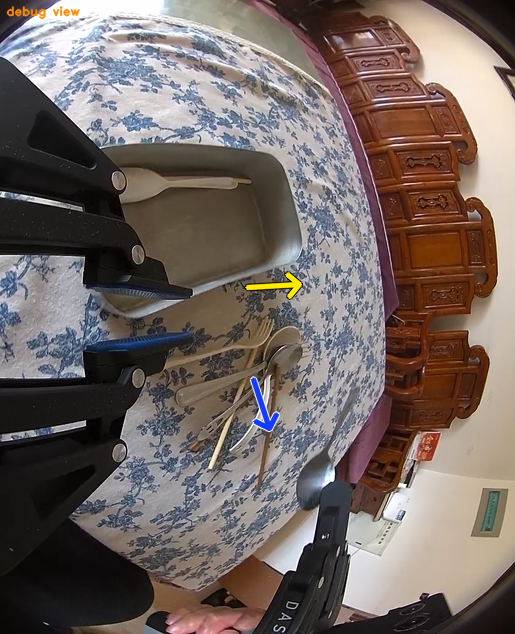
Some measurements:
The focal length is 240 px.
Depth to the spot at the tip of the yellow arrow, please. 34.5 centimetres
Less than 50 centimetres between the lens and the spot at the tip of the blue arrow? Yes
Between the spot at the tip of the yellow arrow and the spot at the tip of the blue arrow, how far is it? 21.0 centimetres
